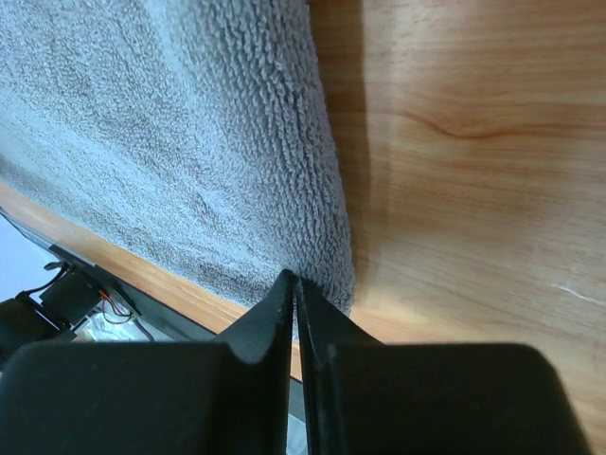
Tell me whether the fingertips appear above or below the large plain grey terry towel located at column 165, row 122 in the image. Below
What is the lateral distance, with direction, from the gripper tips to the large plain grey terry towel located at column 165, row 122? Left by 45 mm
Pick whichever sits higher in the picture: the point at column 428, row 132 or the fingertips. The point at column 428, row 132
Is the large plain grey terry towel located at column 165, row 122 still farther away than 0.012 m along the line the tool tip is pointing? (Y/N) Y
